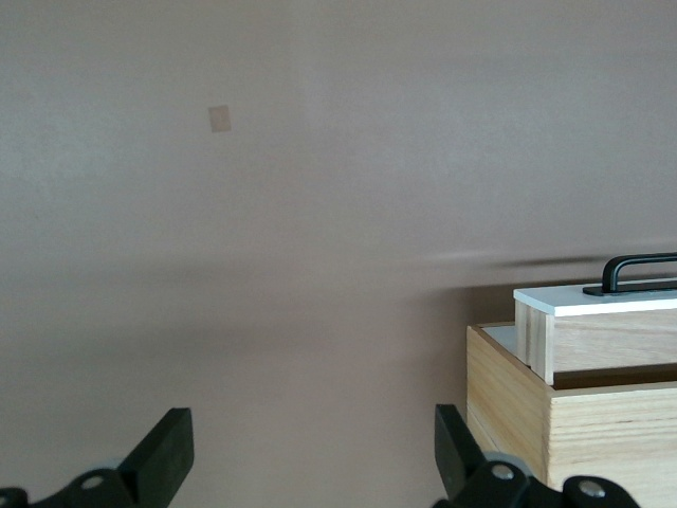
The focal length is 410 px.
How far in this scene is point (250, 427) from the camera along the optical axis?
55.7cm

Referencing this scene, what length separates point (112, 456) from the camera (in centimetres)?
55.1

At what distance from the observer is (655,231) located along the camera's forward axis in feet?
1.800

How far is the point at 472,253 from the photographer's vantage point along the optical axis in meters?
0.538

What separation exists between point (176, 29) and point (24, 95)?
193 millimetres

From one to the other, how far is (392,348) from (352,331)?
6.0 centimetres

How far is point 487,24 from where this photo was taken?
49.4cm

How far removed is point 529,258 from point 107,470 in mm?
538

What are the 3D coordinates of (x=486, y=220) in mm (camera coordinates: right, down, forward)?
(188, -49, 532)

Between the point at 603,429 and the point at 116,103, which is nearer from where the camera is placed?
the point at 603,429

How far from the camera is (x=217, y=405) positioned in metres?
0.549

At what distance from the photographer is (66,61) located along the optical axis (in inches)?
18.61

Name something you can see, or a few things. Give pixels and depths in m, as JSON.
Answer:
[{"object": "drawer", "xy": [597, 302], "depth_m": 0.364}]

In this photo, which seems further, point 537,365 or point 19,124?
point 19,124

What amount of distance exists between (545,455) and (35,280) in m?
0.603

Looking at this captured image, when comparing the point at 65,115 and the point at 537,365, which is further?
the point at 65,115

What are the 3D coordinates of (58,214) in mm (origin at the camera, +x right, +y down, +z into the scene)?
(-347, -54, 499)

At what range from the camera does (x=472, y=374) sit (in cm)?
54.1
